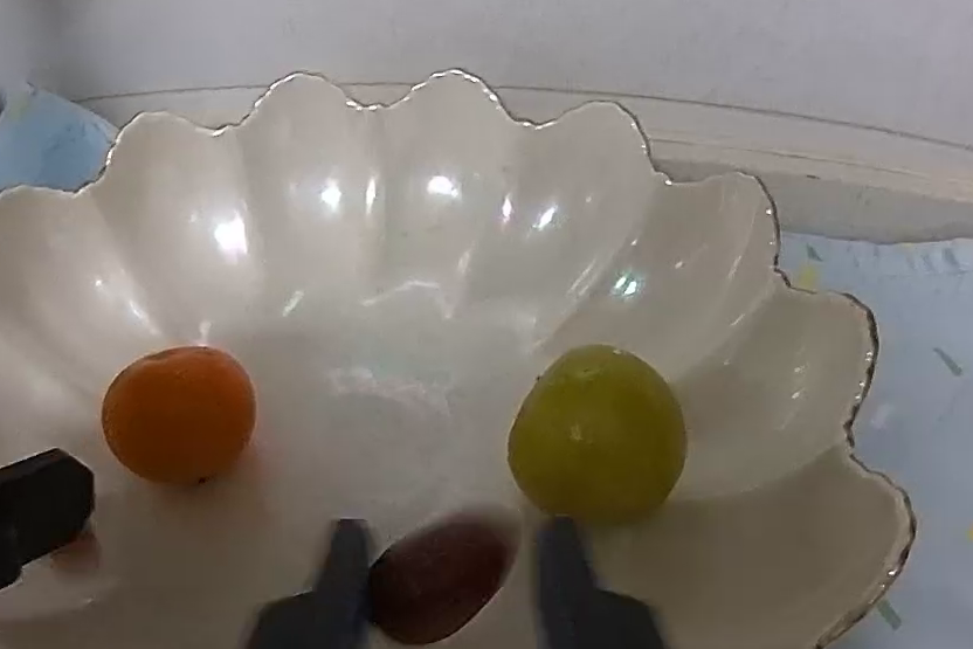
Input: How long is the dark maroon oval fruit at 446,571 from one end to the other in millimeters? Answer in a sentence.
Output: The estimate for the length of the dark maroon oval fruit at 446,571 is 28 millimetres.
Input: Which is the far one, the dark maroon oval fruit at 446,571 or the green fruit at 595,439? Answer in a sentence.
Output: Between the dark maroon oval fruit at 446,571 and the green fruit at 595,439, the more distant from the lens is the green fruit.
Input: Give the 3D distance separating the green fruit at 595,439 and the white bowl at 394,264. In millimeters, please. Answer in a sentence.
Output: distance from the green fruit at 595,439 to the white bowl at 394,264 is roughly 124 millimetres
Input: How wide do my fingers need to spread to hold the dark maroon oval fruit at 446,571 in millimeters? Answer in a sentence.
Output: The real width of the dark maroon oval fruit at 446,571 is roughly 18 millimetres.
